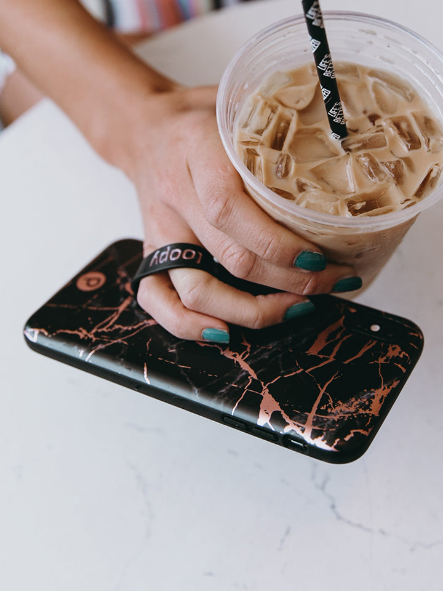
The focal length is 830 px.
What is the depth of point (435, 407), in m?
0.33
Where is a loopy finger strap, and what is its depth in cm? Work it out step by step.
Pixel: (175, 261)
Endpoints: (137, 269), (210, 254)
Apparent size = √((210 − 137)² + (269 − 254)²) = 75 px
Actual size ≈ 3.0 cm
Distance = focal length × actual size / apparent size = 830 × 3.0 / 75 = 33.2 cm
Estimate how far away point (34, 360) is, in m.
0.36
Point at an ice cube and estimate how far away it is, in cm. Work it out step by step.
Pixel: (311, 146)
Endpoints: (289, 144), (337, 148)
Apparent size = √((337 − 289)² + (148 − 144)²) = 48 px
Actual size ≈ 1.8 cm
Distance = focal length × actual size / apparent size = 830 × 1.8 / 48 = 31.1 cm
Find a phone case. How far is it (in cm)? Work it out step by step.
Pixel: (245, 374)
Endpoints: (33, 316), (396, 396)
Apparent size = √((396 − 33)² + (396 − 316)²) = 372 px
Actual size ≈ 14.2 cm
Distance = focal length × actual size / apparent size = 830 × 14.2 / 372 = 31.7 cm
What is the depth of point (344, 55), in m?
0.33
